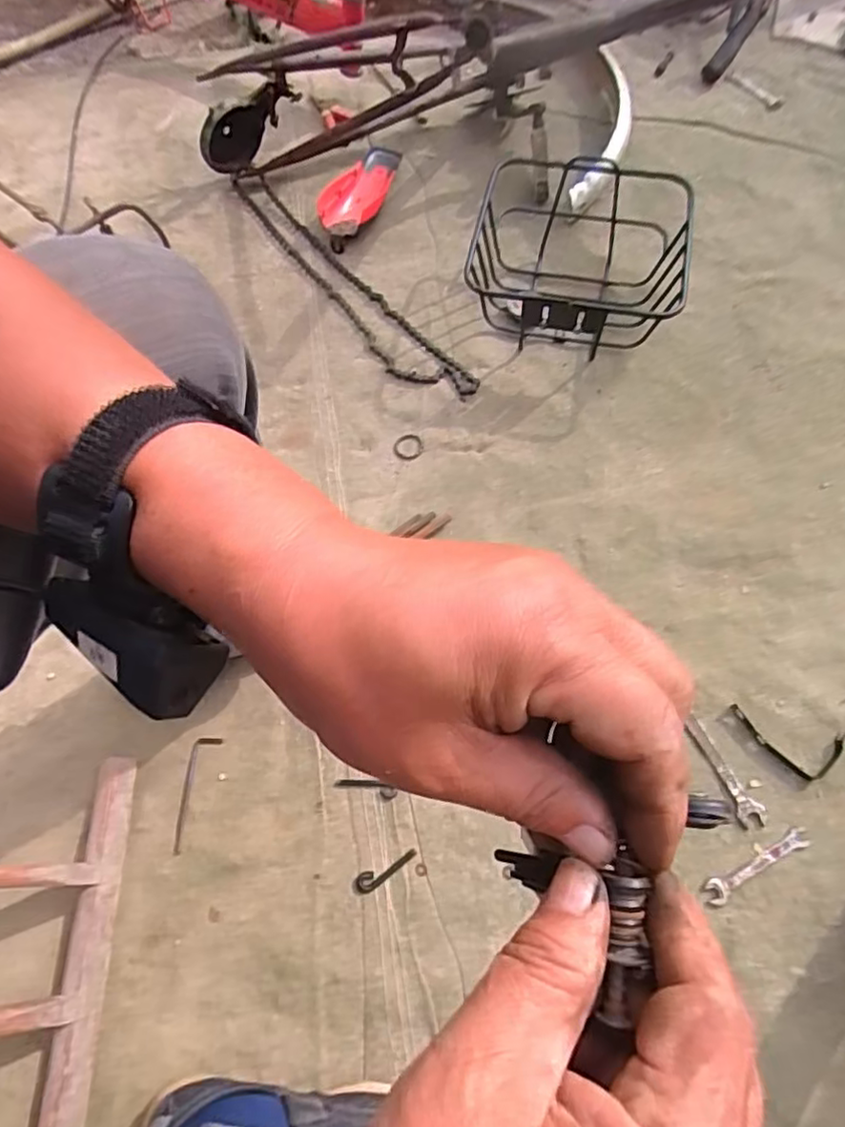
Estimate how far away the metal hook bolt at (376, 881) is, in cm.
62.1
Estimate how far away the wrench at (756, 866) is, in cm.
60.6
